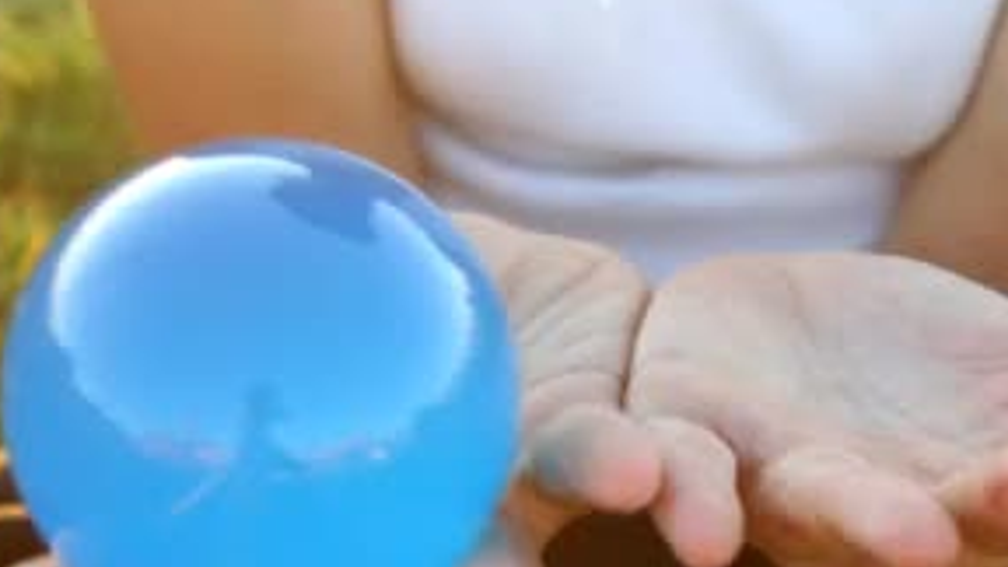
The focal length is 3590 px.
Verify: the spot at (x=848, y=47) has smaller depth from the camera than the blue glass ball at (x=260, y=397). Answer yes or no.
no
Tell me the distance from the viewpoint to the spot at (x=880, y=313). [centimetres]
~74.2 centimetres
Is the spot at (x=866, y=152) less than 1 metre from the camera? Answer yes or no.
yes
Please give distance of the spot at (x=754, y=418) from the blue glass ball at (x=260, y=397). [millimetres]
~121 millimetres
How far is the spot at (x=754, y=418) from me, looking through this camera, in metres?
~0.699 metres
